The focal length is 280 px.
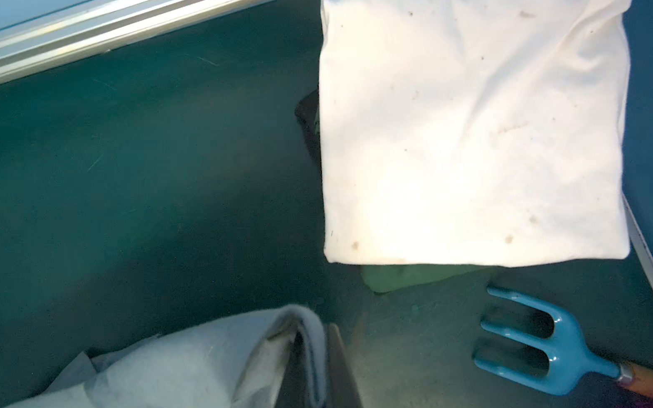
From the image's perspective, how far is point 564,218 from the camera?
9.42 inches

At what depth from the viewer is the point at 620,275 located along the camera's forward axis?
1.013ft

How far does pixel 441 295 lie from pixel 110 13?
17.12 inches

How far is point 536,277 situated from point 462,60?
0.723 feet

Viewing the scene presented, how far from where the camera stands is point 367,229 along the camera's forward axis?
236mm

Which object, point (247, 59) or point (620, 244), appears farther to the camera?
point (247, 59)

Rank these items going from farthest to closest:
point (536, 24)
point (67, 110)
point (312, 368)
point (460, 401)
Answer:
point (67, 110) > point (460, 401) > point (536, 24) > point (312, 368)

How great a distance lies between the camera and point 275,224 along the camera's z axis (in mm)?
312

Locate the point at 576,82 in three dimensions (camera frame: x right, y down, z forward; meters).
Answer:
(0.199, -0.092, 0.236)

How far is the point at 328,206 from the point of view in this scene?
237mm

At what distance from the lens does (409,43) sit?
0.221m

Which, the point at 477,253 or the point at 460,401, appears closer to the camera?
the point at 477,253

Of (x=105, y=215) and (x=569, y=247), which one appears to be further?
(x=105, y=215)

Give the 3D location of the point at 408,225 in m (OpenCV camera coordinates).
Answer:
(0.065, 0.016, 0.235)

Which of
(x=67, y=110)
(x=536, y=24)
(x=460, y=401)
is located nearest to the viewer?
(x=536, y=24)

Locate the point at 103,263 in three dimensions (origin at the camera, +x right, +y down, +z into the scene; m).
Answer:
(-0.260, 0.064, 0.307)

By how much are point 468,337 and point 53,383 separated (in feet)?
1.449

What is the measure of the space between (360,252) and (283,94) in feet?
0.664

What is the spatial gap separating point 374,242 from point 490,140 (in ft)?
0.400

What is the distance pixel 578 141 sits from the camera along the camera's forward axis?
238 millimetres

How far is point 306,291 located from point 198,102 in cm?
24.8

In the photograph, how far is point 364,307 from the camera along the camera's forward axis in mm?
303

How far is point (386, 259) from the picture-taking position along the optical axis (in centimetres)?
24.1
